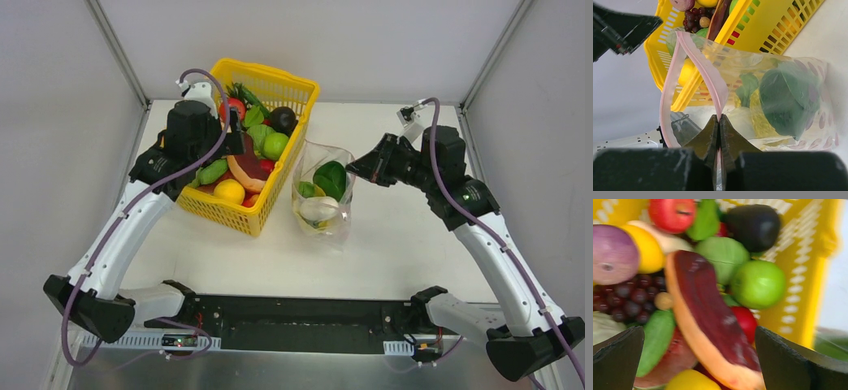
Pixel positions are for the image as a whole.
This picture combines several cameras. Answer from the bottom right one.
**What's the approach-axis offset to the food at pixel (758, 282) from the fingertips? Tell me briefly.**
Around 4.9 in to go.

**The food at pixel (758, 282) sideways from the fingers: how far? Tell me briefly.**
About 3.3 in to the right.

